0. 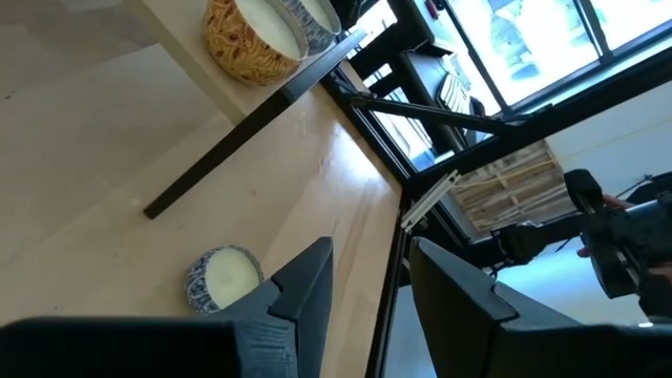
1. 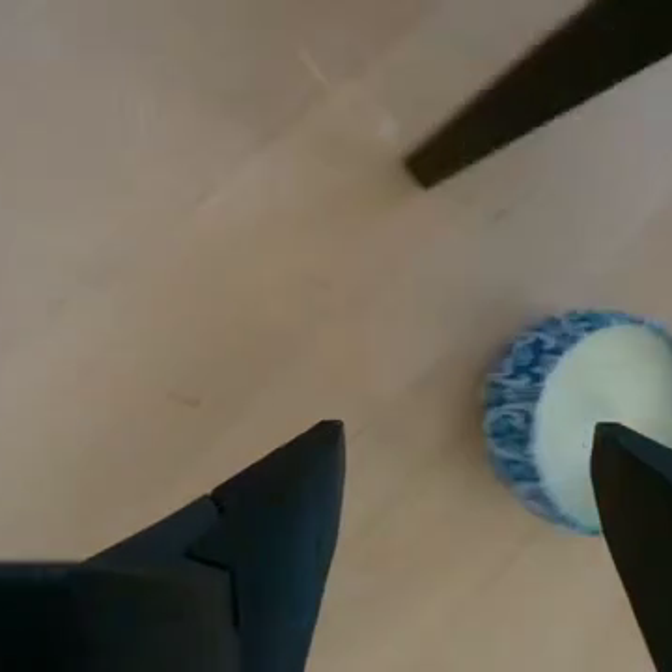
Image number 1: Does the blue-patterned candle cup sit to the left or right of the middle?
Right.
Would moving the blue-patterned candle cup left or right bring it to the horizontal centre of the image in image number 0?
Right.
